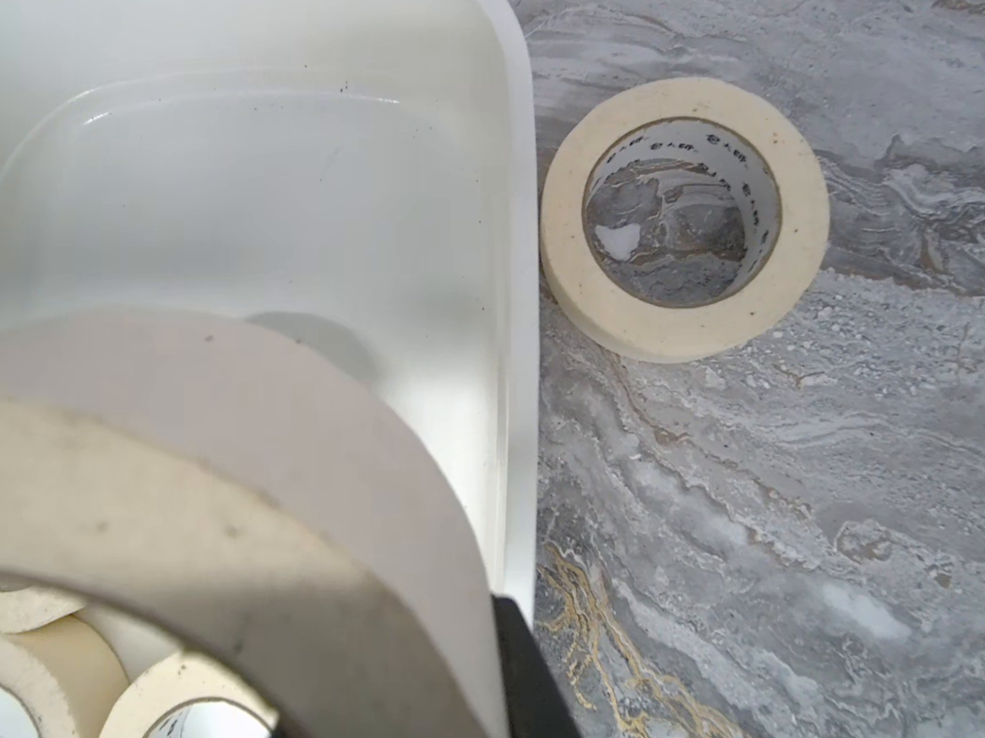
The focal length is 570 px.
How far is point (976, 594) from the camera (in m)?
0.23
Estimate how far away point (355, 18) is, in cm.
28.7
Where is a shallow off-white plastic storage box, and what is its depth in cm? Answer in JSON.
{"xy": [209, 118], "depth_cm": 33.8}
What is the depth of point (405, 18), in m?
0.27
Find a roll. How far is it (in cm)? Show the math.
Pixel: (699, 125)
Endpoints: (637, 87), (725, 348)
Apparent size = √((725 − 637)² + (348 − 87)²) = 275 px
True size ≈ 11.8 cm
Distance = focal length × true size / apparent size = 570 × 11.8 / 275 = 24.5 cm
